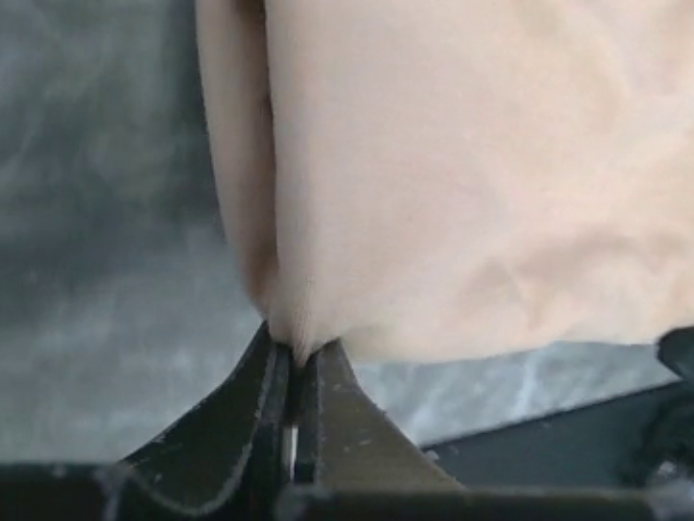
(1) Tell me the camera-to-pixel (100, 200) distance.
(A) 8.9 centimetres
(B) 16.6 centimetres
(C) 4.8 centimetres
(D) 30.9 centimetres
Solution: B
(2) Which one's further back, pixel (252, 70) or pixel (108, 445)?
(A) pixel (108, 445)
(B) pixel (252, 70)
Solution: A
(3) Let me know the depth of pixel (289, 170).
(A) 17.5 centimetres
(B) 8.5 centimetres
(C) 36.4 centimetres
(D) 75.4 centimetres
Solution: A
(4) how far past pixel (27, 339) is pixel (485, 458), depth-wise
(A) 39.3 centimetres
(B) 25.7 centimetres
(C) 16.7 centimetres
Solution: C
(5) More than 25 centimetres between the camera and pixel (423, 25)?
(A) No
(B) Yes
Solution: A
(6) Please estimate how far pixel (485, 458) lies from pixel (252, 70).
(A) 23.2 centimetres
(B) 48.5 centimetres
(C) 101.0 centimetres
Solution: A
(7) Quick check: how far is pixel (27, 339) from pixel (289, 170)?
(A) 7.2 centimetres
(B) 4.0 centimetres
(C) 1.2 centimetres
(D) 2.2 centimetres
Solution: A
